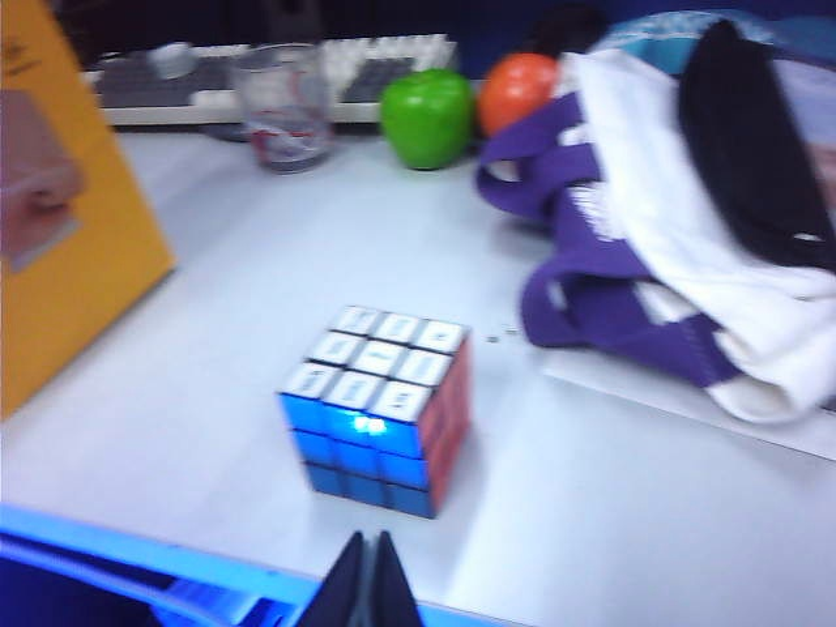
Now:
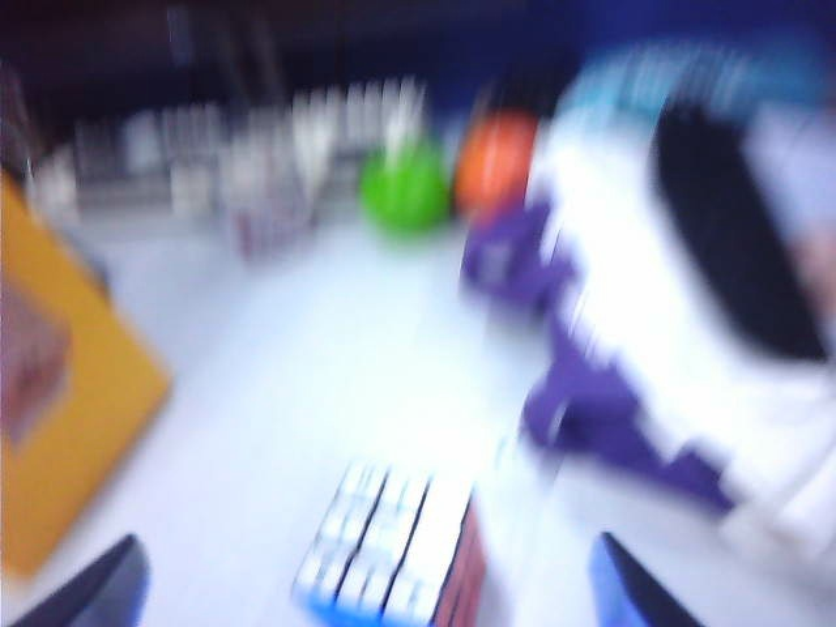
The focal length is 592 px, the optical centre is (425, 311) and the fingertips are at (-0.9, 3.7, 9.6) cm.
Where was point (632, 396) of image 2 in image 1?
[639, 265]
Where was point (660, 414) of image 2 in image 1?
[664, 275]
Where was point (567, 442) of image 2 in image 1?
[566, 317]
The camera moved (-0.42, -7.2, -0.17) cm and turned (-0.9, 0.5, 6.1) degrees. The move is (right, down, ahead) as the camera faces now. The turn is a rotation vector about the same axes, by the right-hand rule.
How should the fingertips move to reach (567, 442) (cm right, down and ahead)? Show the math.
Same point in image 1: (566, 317)
Lens distortion: small
With the camera's turn undone = (566, 317) rotated by (0.9, -0.5, -6.1) degrees = (560, 293)
Disparity in y = 293 - 442 = -149 px
Pixels from centre = 293 - 311 = -18 px
Depth = (focal length · move down - pixels from centre · move ahead) / disparity = (592 · (-7.2) - (-18) · (-0.17)) / (-149) = (-4262.4 - 3.06) / (-149) = -4265.46 / (-149) = 28.6 cm
Right of the camera = (x - centre x) · depth / focal length = (567 - 425) · 28.6 / 592 = 6.9 cm
Down from the camera = (y - centre y) · depth / focal length = (442 - 311) · 28.6 / 592 = 6.3 cm
Offset = (right, down, depth) - fingertips = (6.9, 6.3, 28.6) - (-0.9, 3.7, 9.6) = (7.8, 2.6, 19.0) cm
Is that point where the fingertips would close? no
